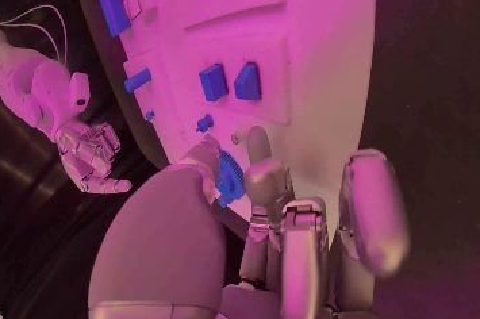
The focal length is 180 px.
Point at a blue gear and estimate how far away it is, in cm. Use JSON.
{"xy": [231, 180], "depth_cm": 23.4}
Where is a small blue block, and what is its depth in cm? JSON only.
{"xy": [214, 83], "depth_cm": 14.4}
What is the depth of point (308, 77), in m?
0.11
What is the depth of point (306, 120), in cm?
13.0
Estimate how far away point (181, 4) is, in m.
0.13
